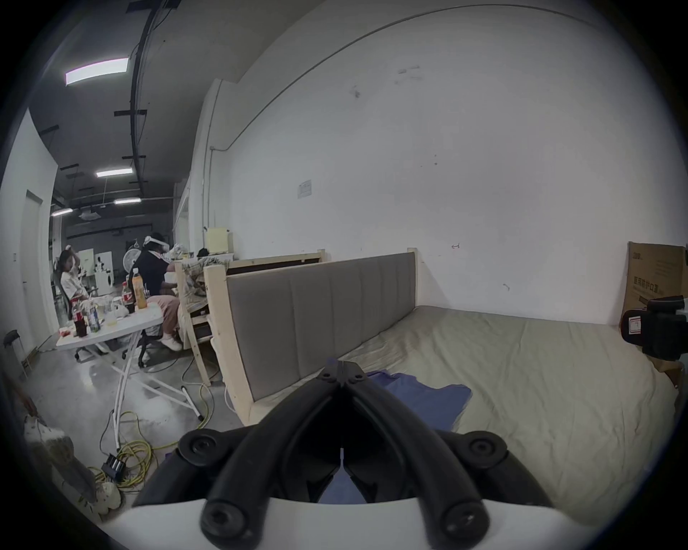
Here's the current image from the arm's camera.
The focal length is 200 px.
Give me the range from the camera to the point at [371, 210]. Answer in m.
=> It's roughly 1.491 metres from the lens.
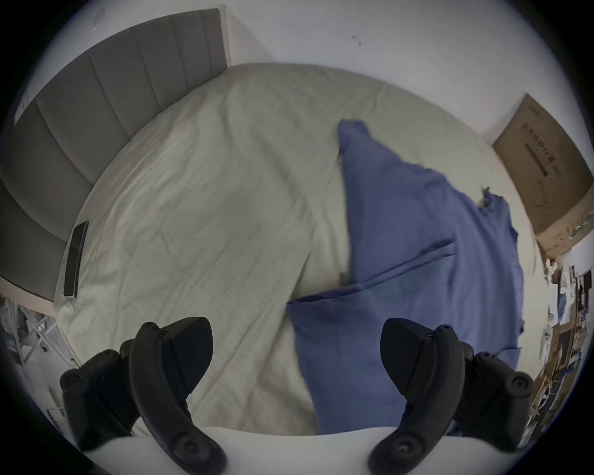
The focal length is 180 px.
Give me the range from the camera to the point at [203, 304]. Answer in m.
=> It's roughly 0.151 metres from the lens.
